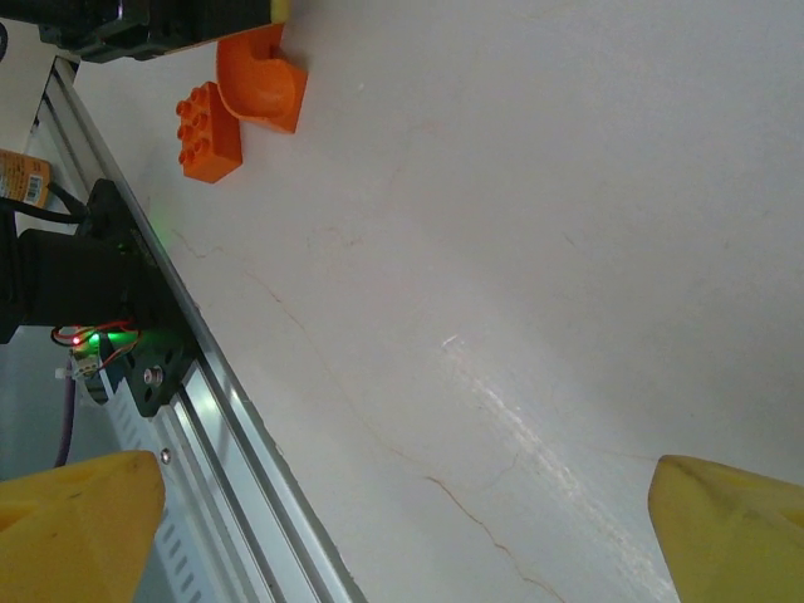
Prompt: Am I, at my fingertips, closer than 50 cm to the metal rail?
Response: Yes

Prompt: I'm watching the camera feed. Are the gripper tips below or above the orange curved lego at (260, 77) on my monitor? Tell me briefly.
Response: The gripper tips appear below the orange curved lego at (260, 77) in the frame.

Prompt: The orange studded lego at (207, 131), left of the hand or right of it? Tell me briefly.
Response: The orange studded lego at (207, 131)? left.

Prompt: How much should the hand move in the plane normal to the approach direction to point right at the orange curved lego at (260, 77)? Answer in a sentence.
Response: The alignment correction needed for the orange curved lego at (260, 77) in gripper coordinates is 7.6 cm to the left and 6.2 cm up.

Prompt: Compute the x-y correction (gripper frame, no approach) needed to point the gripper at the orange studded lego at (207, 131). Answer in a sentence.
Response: Aligning the claw with the orange studded lego at (207, 131) in gripper coordinates takes 11.2 cm to the left and 3.4 cm up.

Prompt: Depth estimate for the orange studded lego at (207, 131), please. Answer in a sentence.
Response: The orange studded lego at (207, 131) sits about 27.7 cm away.

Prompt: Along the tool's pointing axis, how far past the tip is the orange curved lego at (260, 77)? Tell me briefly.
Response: Around 21.3 cm forward.

